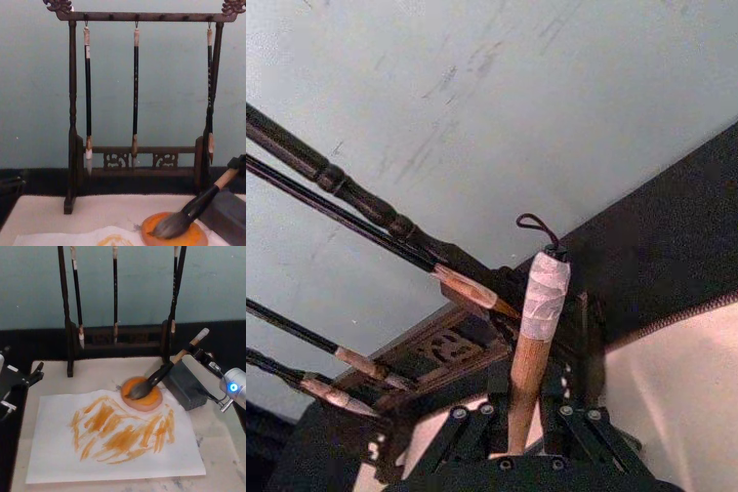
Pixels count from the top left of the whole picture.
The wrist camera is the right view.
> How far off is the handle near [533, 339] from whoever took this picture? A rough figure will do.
14 cm, roughly.
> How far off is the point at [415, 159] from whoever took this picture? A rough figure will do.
38 cm, roughly.
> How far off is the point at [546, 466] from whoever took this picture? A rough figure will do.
10 cm, roughly.
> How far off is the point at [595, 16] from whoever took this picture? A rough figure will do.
27 cm, roughly.
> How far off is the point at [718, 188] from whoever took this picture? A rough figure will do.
27 cm, roughly.
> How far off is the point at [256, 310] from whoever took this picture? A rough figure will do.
27 cm, roughly.
